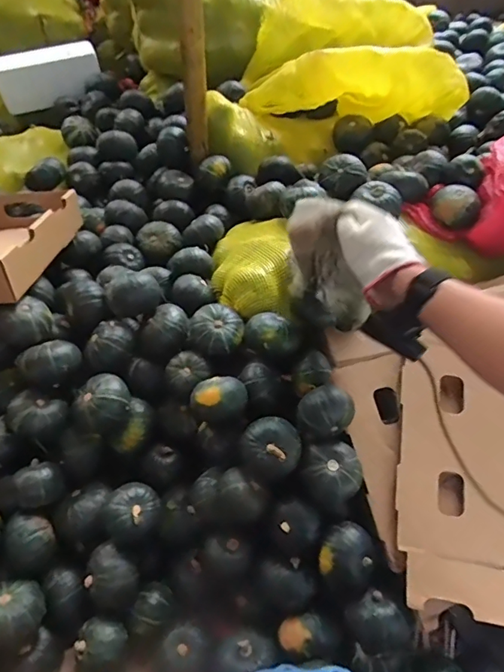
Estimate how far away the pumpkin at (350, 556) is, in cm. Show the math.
Opposite edges: (345, 522), (345, 600)
Real size ≈ 10.2 cm
Apparent size = 600 - 522 = 78 px
Focal length ≈ 480 px
Depth = focal length · real size / apparent size = 480 · 10.2 / 78 = 62.8 cm
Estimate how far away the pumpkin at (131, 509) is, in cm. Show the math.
Opposite edges: (132, 482), (132, 544)
Real size ≈ 8.7 cm
Apparent size = 544 - 482 = 62 px
Depth = focal length · real size / apparent size = 480 · 8.7 / 62 = 67.4 cm
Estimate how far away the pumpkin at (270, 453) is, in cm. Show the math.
Opposite edges: (270, 416), (270, 482)
Real size ≈ 8.9 cm
Apparent size = 482 - 416 = 66 px
Depth = focal length · real size / apparent size = 480 · 8.9 / 66 = 64.7 cm
